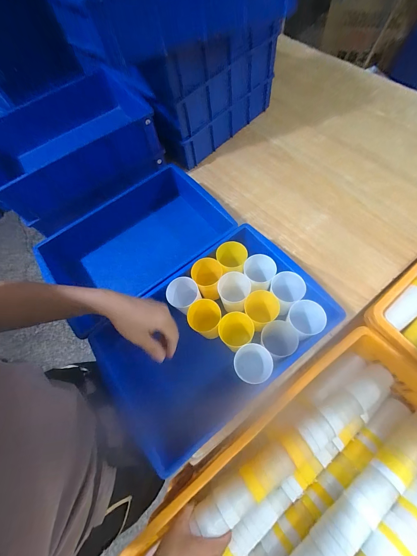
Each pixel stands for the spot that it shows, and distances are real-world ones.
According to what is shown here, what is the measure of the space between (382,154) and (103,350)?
3.276 ft

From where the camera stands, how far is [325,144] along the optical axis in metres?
0.82

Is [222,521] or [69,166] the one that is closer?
[222,521]

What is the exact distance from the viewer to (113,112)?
81.9cm

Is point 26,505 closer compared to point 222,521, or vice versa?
point 26,505

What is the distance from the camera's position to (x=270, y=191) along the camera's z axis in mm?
725

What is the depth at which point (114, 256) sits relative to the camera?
650 mm

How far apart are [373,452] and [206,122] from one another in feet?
3.06

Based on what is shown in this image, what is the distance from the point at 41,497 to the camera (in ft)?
0.70

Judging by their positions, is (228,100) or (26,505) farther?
(228,100)

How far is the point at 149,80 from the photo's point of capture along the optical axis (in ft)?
1.90

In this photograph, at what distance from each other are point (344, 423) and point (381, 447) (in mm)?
98

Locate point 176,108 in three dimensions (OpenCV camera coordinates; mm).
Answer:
(-88, -461, 664)

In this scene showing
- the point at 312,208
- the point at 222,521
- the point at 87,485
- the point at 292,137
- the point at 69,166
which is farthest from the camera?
the point at 292,137

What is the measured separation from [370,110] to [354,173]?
0.44 metres

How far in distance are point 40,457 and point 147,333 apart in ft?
0.57

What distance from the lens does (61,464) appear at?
0.832 ft

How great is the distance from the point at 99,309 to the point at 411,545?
26.54 inches

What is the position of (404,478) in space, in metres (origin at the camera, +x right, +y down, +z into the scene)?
(0.375, 0.385, 0.467)

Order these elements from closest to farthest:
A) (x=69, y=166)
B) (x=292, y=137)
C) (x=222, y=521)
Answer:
(x=222, y=521)
(x=69, y=166)
(x=292, y=137)

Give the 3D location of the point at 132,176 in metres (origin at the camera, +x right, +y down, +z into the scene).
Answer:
(-0.199, -0.263, 0.634)

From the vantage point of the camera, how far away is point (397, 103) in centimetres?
93.2

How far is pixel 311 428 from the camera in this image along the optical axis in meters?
0.50
